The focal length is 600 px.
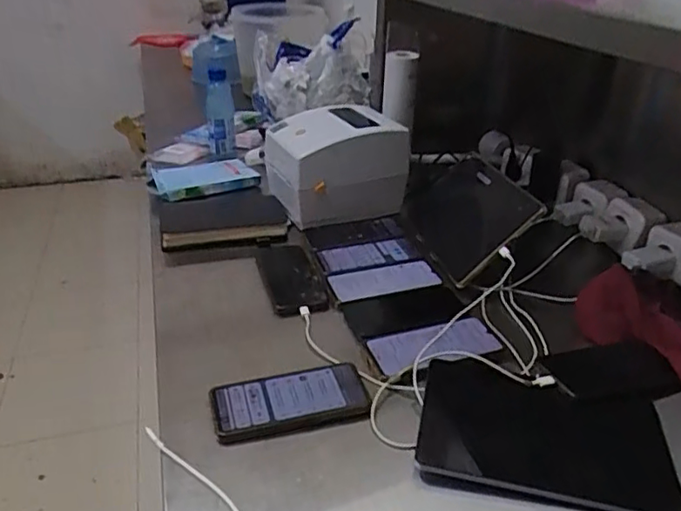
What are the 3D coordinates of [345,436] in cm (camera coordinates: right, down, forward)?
(0.5, 19.7, 64.8)

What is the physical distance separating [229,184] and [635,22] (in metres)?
0.793

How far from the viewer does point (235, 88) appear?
7.121 feet

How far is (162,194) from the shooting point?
1.133 meters

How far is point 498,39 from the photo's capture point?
1243 mm

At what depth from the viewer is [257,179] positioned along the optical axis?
4.036 feet

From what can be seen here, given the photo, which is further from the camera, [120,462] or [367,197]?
[120,462]

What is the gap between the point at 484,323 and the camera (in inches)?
30.63

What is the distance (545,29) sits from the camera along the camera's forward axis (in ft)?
3.313

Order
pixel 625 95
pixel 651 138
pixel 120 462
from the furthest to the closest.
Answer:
1. pixel 120 462
2. pixel 625 95
3. pixel 651 138

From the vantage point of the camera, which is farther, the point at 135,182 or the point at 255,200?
the point at 135,182

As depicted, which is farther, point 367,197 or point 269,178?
point 269,178

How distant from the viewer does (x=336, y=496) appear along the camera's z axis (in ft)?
1.912

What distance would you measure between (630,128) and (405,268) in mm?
742

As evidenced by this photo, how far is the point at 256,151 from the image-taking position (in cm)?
140.3

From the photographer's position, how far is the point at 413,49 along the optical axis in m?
1.188

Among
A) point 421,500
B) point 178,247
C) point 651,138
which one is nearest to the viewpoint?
point 421,500

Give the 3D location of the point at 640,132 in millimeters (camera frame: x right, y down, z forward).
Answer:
(610, -251, 1212)

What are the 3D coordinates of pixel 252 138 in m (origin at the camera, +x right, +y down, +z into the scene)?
(-0.219, -0.290, 1.475)

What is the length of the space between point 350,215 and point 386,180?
0.312 feet

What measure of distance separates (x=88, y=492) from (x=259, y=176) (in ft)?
3.307

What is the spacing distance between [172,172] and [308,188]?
420mm

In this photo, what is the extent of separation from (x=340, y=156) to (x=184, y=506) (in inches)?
23.67
